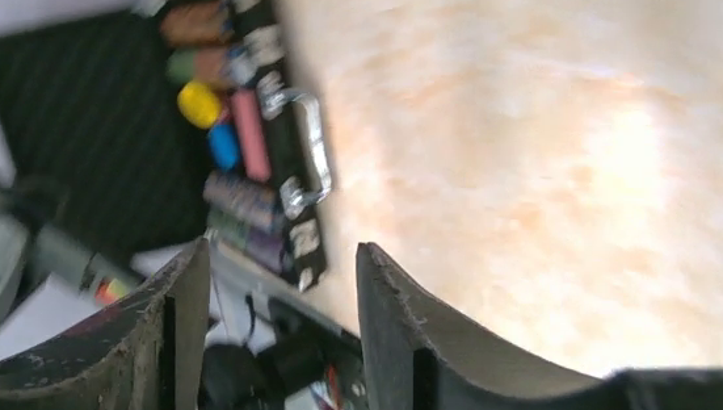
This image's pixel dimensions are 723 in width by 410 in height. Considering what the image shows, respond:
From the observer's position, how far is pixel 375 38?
0.40m

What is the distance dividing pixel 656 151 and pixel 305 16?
0.28 m

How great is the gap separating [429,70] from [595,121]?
0.371 ft

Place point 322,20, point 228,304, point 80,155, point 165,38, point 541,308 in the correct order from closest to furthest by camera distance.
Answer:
point 541,308 → point 322,20 → point 165,38 → point 80,155 → point 228,304

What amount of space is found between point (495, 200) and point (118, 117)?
473 mm

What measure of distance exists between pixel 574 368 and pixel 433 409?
1.093ft

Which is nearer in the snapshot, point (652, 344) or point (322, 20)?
point (652, 344)

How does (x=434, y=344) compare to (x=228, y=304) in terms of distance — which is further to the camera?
(x=228, y=304)

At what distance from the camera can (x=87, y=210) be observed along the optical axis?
66.4 centimetres

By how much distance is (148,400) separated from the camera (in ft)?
0.24

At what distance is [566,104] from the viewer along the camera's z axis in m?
0.30

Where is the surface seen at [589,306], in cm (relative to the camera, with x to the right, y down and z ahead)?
(12.7, 5.7, 33.9)

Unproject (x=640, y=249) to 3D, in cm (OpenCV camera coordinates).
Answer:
(13.9, 2.1, 30.1)

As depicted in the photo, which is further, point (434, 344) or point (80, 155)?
point (80, 155)

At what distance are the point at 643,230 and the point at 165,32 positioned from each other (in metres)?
0.50

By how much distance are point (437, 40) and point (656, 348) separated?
0.684 ft

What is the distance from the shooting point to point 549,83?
30.6 centimetres

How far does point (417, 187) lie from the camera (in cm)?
42.1

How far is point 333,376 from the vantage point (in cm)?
62.8

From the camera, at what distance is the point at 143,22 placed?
0.61 metres

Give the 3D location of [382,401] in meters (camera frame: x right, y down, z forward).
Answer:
(0.003, 0.033, 0.098)

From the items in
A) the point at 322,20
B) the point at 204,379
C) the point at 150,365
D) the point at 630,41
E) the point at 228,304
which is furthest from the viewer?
the point at 228,304

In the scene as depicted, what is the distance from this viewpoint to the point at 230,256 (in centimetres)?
79.3
